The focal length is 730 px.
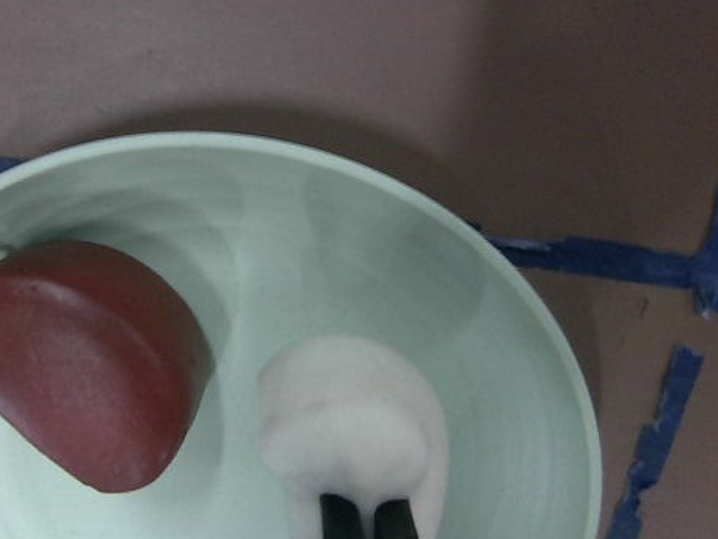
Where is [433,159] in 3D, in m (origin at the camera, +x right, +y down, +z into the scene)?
(0.019, -0.028, 0.184)

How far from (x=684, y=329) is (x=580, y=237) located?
40 mm

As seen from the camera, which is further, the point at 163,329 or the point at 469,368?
the point at 469,368

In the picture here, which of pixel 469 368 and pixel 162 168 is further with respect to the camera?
pixel 469 368

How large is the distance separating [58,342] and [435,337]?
93 millimetres

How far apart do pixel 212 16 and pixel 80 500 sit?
141 millimetres

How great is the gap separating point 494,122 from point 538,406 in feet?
0.237

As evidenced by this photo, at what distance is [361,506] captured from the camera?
0.163m

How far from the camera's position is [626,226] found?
192mm

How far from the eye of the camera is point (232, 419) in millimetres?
201

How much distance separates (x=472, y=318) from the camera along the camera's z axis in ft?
0.605

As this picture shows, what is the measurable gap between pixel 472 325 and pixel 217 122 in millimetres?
82

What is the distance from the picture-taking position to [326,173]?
0.519ft

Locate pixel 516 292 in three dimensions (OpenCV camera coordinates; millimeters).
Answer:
(36, 5, 169)

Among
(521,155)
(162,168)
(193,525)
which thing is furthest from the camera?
(193,525)

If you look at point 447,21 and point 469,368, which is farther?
point 469,368

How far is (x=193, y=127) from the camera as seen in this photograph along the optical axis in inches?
7.05

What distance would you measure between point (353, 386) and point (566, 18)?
0.101 metres

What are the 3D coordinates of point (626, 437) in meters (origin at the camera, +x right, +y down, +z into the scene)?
(0.076, 0.048, 0.213)

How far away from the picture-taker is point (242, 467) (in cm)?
20.7

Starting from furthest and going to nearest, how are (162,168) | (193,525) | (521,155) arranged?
(193,525), (521,155), (162,168)

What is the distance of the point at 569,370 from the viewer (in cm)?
17.5

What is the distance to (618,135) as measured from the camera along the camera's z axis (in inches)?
7.26
